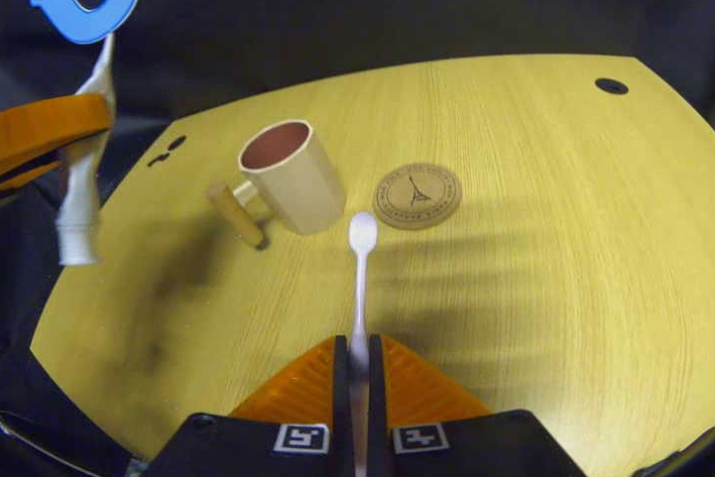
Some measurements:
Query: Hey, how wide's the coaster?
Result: 8.9 centimeters
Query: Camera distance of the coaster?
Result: 31.1 centimeters
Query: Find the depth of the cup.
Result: 26.5 centimeters
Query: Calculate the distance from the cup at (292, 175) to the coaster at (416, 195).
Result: 12.6 centimeters
